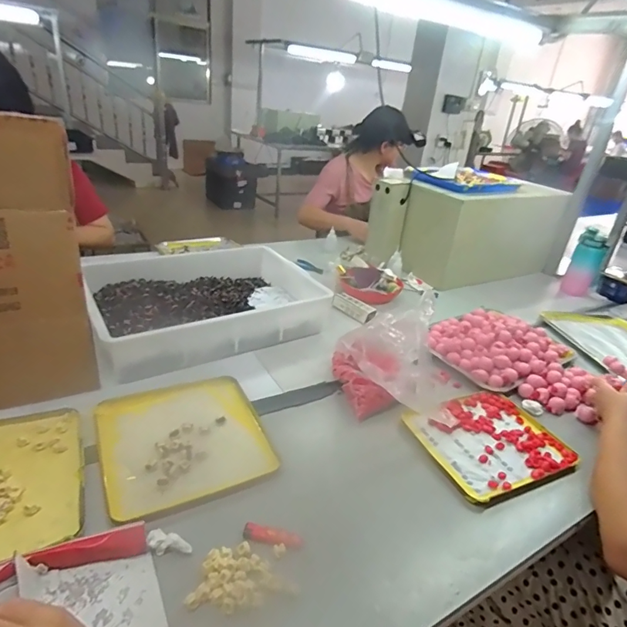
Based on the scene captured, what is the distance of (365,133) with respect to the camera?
1732 millimetres

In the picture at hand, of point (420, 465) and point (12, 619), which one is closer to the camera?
point (12, 619)

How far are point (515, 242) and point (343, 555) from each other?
47.11 inches

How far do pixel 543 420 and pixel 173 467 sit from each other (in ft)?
2.205

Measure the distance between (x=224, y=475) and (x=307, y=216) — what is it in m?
1.194

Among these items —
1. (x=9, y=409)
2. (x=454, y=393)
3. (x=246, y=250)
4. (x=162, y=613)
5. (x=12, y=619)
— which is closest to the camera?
(x=12, y=619)

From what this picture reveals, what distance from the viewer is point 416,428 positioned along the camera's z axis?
0.736 meters

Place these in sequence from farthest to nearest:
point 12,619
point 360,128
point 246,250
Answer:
point 360,128
point 246,250
point 12,619

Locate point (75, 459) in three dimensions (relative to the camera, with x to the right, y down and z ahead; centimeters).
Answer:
(-33.4, 20.5, 59.5)

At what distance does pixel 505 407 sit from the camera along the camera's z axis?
0.812 meters

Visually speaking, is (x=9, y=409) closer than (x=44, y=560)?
No

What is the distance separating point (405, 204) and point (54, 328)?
1.021 meters

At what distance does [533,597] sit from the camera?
74.6 cm

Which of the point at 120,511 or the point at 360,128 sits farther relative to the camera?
the point at 360,128

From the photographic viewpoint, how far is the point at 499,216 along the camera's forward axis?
1304 mm

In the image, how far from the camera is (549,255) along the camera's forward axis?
5.026ft

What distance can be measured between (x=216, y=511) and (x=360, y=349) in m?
0.357

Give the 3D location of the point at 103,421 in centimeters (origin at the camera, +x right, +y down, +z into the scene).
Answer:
(-33.1, 17.1, 66.8)

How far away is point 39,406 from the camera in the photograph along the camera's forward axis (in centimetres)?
69.4

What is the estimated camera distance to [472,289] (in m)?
1.370

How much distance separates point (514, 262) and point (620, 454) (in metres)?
0.920

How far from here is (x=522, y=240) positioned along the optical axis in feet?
4.708

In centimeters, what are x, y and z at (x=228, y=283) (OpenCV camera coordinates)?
(-22.1, -7.9, 110.7)
